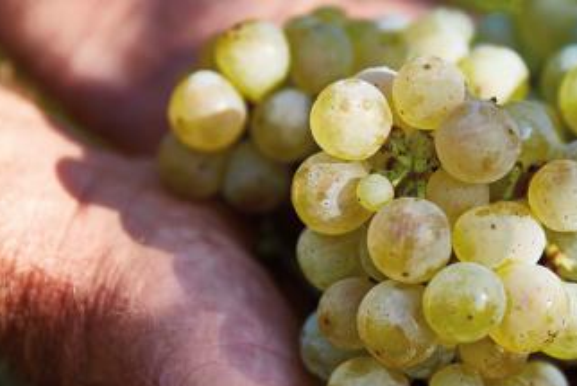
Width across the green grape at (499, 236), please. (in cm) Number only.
1.5
